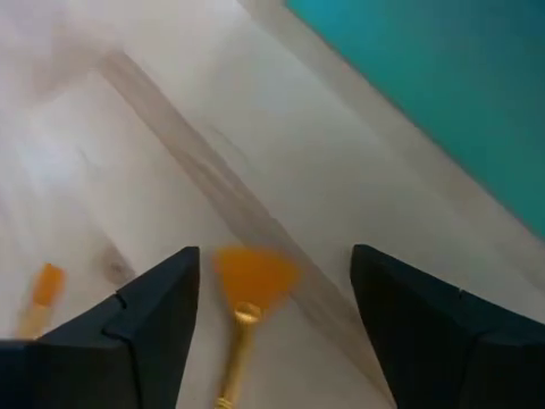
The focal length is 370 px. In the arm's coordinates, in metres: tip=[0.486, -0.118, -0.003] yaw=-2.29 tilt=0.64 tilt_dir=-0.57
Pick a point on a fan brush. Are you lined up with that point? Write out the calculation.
Fan brush: at (250, 298)
Spot straight below the gripper: (284, 265)
Gap right in the picture ≈ -0.011 m
Gap up in the picture ≈ -0.009 m
Picture right, in the arm's axes = (cos(yaw), sin(yaw)) = (cos(-2.29), sin(-2.29)) = (-0.659, -0.752)
Picture up, in the arm's axes = (-sin(yaw), cos(yaw)) = (0.752, -0.659)
Move = gap right × picture right + gap up × picture up = -0.011 × (-0.659, -0.752) + (-0.009) × (0.752, -0.659) = (0.000, 0.014) m
Goal = tip + move = (0.486, -0.118) + (0.000, 0.014) = (0.486, -0.104) m
Distance to move = √(0.000² + 0.014²) = 0.014 m
Lined up (within 0.02 m)? 0.014 < 0.02, so yes
